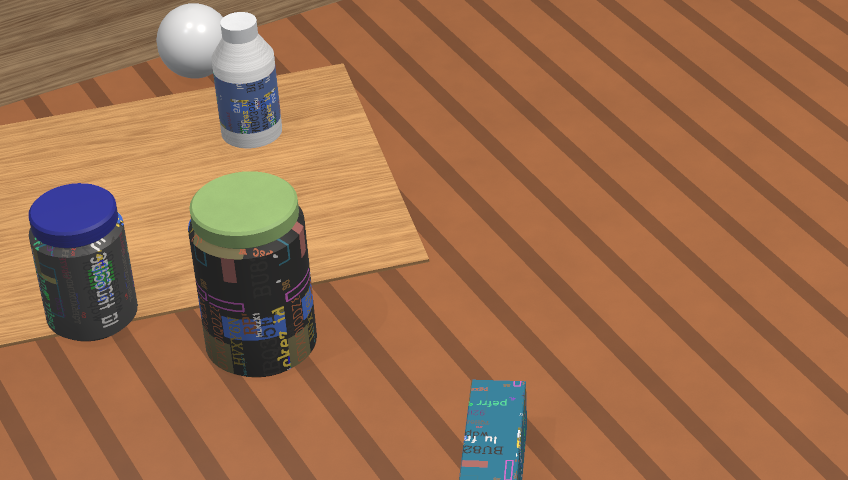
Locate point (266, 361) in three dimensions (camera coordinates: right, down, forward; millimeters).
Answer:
(-115, 89, 1467)

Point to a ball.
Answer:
(189, 39)

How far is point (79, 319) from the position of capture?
150.1 cm

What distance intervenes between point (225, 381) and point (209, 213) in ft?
0.45

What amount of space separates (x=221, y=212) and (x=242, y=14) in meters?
0.31

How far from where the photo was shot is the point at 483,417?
1372 mm

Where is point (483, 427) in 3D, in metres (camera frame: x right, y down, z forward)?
(0.040, 0.127, 1.364)

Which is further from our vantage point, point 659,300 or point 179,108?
point 179,108

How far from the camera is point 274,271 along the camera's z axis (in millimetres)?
1423

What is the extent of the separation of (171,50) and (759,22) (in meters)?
0.54

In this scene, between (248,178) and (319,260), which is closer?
(248,178)

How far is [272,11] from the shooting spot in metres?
3.38

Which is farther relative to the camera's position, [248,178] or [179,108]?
[179,108]

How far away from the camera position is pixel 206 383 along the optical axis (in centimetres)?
148.1

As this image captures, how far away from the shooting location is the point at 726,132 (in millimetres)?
1705

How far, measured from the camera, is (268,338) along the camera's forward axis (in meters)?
1.46

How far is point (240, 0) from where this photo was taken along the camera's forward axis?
341.4 cm

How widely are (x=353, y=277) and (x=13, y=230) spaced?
11.40 inches
